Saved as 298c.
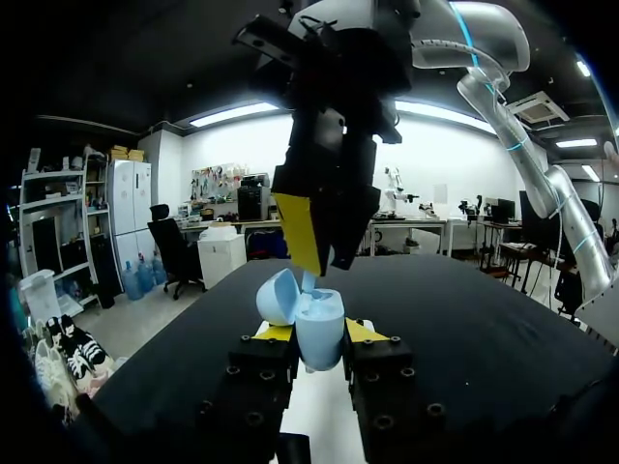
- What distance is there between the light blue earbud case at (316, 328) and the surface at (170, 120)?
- Approximately 4.141 m
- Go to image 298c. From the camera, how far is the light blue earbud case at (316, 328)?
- Approximately 0.088 m
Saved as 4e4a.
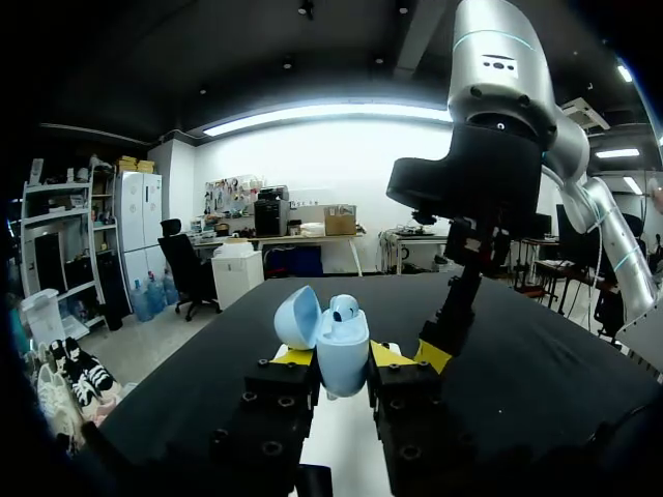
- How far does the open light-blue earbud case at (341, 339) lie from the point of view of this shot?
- Approximately 0.092 m
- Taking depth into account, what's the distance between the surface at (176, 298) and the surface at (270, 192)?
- Approximately 1.965 m
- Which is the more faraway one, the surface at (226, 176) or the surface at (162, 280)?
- The surface at (226, 176)
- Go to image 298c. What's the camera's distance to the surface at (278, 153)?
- Approximately 2.933 m
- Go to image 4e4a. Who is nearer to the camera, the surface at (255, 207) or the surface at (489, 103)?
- The surface at (489, 103)
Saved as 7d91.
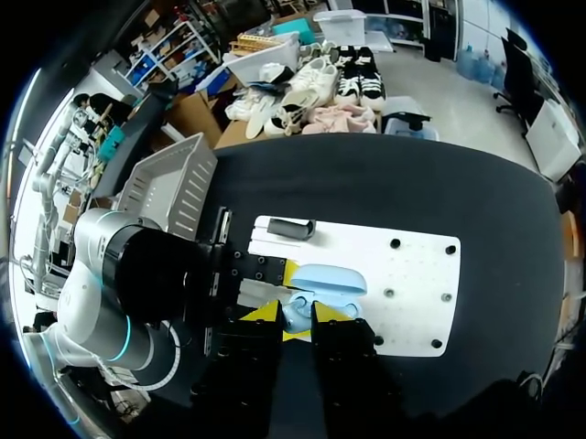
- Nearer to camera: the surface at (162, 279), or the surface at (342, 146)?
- The surface at (162, 279)
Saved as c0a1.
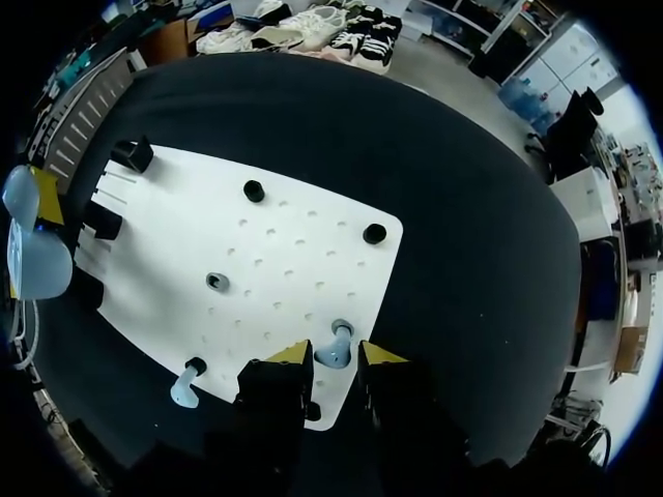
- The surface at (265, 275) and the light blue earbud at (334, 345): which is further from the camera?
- The surface at (265, 275)
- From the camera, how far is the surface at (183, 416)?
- Approximately 0.111 m
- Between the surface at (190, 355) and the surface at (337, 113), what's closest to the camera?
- The surface at (190, 355)
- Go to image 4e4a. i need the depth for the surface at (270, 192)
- Approximately 2.600 m
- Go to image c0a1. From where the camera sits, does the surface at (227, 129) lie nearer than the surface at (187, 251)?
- Nope
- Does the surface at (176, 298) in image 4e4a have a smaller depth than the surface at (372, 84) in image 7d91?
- Nope
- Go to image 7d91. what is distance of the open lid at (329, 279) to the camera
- Approximately 0.109 m
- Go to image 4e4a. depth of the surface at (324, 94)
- Approximately 2.302 m
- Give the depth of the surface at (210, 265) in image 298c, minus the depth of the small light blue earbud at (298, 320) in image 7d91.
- 1.934 m
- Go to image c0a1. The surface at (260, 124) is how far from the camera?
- Approximately 0.147 m
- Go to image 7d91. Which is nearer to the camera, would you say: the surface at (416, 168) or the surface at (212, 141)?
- The surface at (416, 168)
